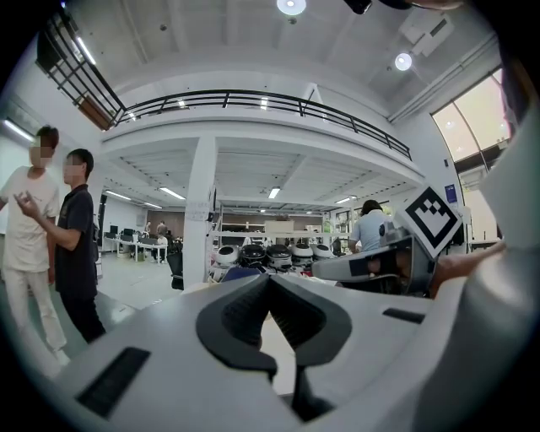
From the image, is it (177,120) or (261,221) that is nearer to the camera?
(177,120)

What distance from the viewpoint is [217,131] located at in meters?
1.427

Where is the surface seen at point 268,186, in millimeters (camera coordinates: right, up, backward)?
(-4, 866, -3844)

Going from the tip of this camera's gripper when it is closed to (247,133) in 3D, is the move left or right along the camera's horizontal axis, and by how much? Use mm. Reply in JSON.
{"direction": "left", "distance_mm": 284}

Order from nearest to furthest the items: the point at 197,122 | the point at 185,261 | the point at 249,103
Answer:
the point at 185,261, the point at 197,122, the point at 249,103

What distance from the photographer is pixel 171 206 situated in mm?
4642

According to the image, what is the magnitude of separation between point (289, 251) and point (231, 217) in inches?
172.31

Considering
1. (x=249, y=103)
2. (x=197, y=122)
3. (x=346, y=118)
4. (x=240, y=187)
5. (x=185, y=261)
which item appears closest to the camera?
(x=185, y=261)

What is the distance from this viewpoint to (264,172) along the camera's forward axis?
2.990 m

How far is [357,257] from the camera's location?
132 mm

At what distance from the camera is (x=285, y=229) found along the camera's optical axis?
149.9 cm

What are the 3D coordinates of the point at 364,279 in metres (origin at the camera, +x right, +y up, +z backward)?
(0.116, -0.080, -0.123)

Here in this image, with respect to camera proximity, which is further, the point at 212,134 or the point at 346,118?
the point at 346,118

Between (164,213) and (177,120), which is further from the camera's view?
(164,213)

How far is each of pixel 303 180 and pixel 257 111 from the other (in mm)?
2270

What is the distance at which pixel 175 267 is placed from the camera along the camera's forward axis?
6.289 feet

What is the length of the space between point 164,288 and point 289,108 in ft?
15.261

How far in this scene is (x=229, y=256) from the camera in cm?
139.8

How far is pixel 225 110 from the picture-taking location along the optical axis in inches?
54.11

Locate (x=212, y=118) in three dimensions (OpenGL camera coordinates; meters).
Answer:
(-0.751, 1.273, -1.377)

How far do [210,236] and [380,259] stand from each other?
1.477m

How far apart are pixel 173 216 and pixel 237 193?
3.067 m

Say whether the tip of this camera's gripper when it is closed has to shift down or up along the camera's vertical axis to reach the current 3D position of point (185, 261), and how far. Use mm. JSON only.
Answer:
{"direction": "down", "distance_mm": 467}

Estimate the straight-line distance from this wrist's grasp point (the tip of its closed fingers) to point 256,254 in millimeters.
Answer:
1404

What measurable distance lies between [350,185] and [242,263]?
368.4 centimetres

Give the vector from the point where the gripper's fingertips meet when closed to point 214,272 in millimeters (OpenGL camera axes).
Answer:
(-603, -585, -1163)

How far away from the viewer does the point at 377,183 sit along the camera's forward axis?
3.300 m
